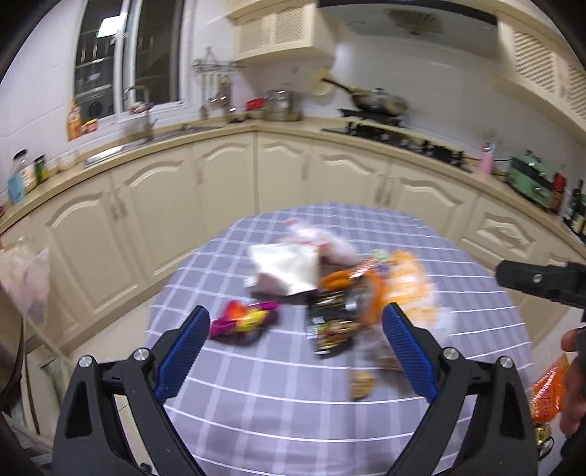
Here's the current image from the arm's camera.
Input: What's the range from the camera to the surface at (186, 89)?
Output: 122.4 cm.
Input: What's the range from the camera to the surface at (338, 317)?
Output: 23.1 cm.
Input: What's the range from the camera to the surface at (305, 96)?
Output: 146.5 cm.
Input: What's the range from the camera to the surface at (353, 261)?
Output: 29.9 cm.
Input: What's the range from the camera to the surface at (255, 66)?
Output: 147.9 cm.
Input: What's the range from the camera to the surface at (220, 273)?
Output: 30.1 cm.
